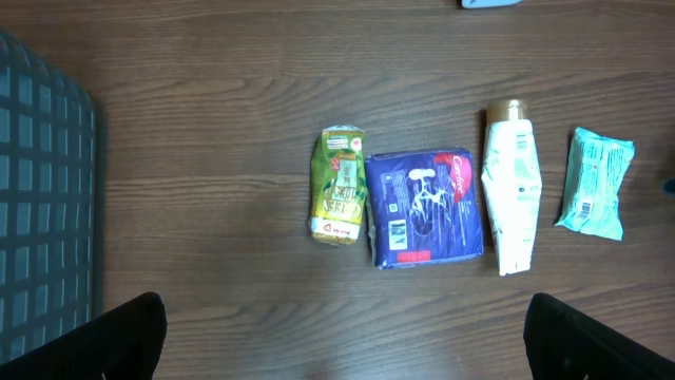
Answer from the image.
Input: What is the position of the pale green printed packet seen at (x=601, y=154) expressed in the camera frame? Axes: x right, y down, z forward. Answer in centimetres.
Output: [33.1, -4.6, 42.7]
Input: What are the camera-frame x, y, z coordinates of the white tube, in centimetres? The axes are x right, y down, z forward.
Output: [20.9, -1.9, 41.3]
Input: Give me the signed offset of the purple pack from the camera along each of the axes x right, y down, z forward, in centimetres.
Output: [9.5, 4.5, 37.6]
